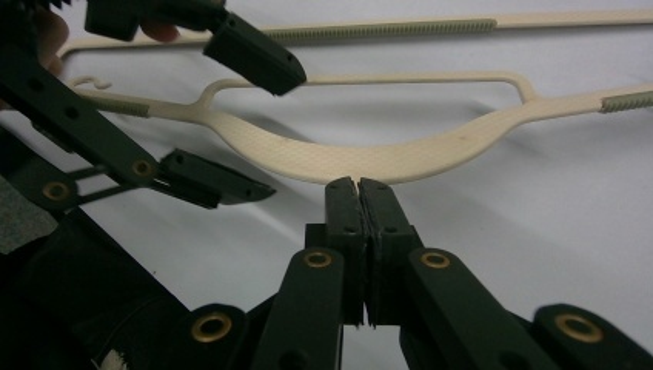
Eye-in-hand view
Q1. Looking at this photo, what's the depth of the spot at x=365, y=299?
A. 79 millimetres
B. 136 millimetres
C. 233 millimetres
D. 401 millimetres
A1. A.

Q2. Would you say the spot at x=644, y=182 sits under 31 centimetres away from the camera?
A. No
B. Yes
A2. B.

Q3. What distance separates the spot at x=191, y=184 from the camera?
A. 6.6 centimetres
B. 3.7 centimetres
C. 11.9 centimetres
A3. C.

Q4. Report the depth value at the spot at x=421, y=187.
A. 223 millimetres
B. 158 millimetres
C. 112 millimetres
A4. B.

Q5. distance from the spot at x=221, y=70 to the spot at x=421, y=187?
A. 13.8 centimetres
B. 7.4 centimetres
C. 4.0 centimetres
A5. A.

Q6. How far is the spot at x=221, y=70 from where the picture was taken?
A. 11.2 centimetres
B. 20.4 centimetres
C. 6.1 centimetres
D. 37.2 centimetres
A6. B.

